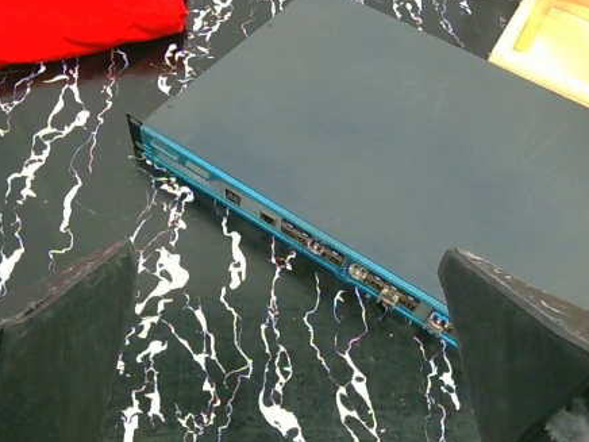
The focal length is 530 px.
| 3D dist pixel column 184, row 229 to pixel column 353, row 152 (meters) | 0.16 |
| pixel column 285, row 268 depth estimate (meters) | 0.43 |
| camera-to-pixel column 534, row 180 distance (meters) | 0.45 |
| farther target (pixel column 38, row 11, pixel column 253, row 277) | pixel column 38, row 11 |
| pixel column 184, row 229 depth value (meters) | 0.44 |
